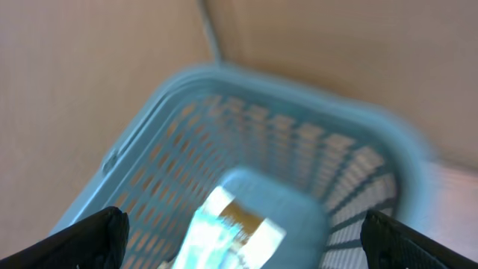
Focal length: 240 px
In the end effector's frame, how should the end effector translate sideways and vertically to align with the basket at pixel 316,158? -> Right: 10.4 centimeters; down: 10.0 centimeters
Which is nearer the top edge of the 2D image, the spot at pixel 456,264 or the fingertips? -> The fingertips
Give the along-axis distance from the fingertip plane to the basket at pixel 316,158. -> 21.1 centimeters
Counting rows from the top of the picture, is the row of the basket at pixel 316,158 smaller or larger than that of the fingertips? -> Smaller
